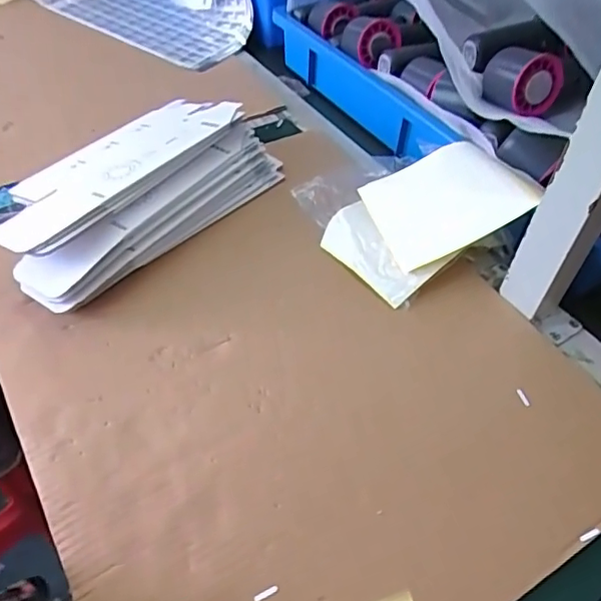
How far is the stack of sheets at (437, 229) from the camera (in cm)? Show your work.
Endpoints: (349, 268), (498, 159)
Actual size ≈ 17.5 cm
Size in the image = √((498 - 349)² + (268 - 159)²) = 185 px
Focal length ≈ 570 px
Depth = focal length · actual size / size in the image = 570 · 17.5 / 185 = 53.9 cm
